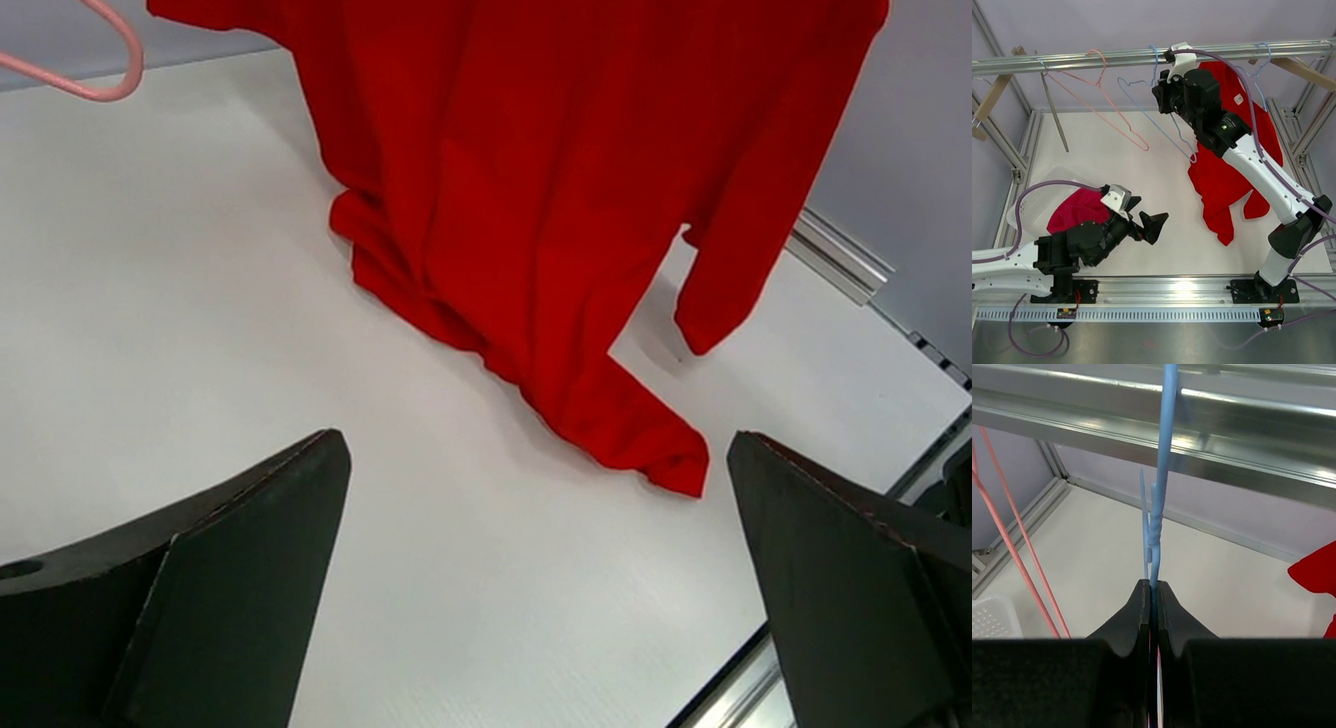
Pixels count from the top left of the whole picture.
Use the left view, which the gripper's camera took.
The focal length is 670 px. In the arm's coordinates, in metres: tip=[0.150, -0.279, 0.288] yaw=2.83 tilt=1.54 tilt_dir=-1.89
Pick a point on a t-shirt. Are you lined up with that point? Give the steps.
T-shirt: at (530, 171)
Spot straight below the gripper: (418, 709)
Offset right in the picture ≈ 0.026 m
Offset up in the picture ≈ 0.318 m
Picture right, in the arm's axes = (cos(yaw), sin(yaw)) = (cos(2.83), sin(2.83)) = (-0.952, 0.307)
Picture up, in the arm's axes = (-sin(yaw), cos(yaw)) = (-0.307, -0.952)
Move = offset right × picture right + offset up × picture up = 0.026 × (-0.952, 0.307) + 0.318 × (-0.307, -0.952) = (-0.122, -0.295) m
Target = tip + move = (0.150, -0.279) + (-0.122, -0.295) = (0.028, -0.574) m
Distance to move = √((-0.122)² + (-0.295)²) = 0.319 m
Lined up (within 0.02 m)? 0.319 ≥ 0.02, so no
